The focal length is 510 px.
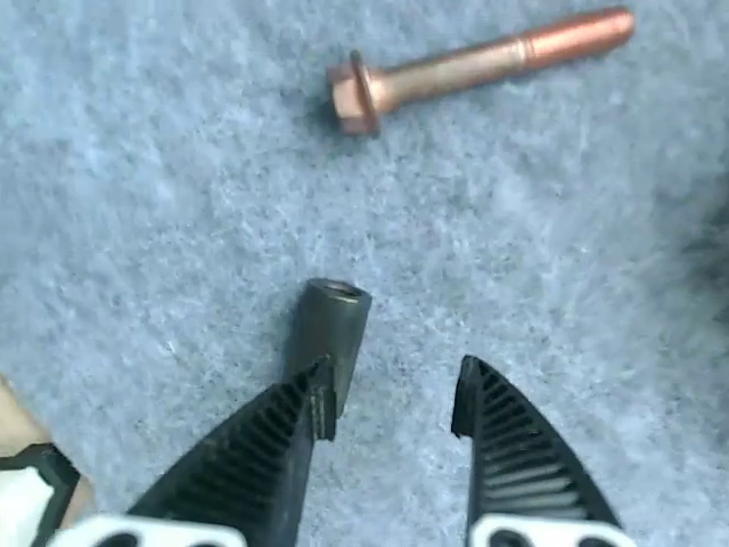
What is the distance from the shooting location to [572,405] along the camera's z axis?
14.8cm

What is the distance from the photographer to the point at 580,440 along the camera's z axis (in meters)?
0.150

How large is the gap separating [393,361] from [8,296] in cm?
10.9

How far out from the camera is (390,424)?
15.0cm

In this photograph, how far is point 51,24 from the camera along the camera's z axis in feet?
0.423

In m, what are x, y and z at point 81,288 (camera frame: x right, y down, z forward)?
(-0.082, 0.004, 0.143)

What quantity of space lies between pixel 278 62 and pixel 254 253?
0.163ft

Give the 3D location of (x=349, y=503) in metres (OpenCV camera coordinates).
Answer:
(-0.009, 0.069, 0.155)

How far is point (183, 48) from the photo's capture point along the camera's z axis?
0.426 ft

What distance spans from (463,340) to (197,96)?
0.314ft

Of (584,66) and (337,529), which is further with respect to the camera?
(337,529)

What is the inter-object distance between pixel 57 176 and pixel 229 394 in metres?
0.075

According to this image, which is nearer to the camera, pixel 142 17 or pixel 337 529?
pixel 142 17

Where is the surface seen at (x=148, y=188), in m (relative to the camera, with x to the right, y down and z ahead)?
(-0.061, -0.023, 0.137)

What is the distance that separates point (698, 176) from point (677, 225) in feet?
0.045

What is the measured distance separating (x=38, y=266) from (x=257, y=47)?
0.085 meters

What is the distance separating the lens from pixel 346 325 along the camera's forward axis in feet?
0.425

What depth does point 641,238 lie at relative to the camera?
0.454ft

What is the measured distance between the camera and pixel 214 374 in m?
0.147

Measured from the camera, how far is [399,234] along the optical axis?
0.139m

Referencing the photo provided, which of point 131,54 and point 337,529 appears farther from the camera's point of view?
point 337,529
